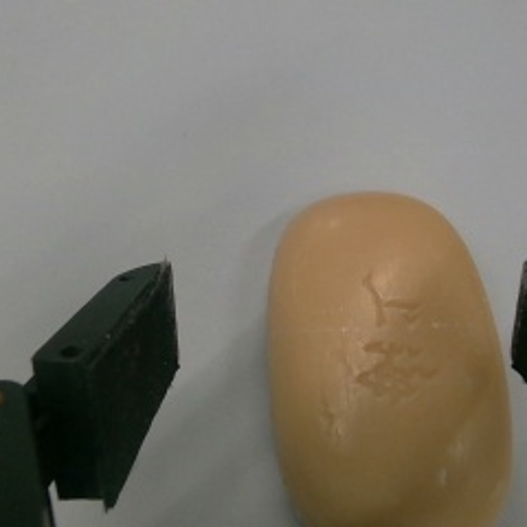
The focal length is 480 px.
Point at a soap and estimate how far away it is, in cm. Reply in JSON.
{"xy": [391, 413], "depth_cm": 10.5}
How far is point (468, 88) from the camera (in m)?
0.178
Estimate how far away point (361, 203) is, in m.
0.132
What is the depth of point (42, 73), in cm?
17.8
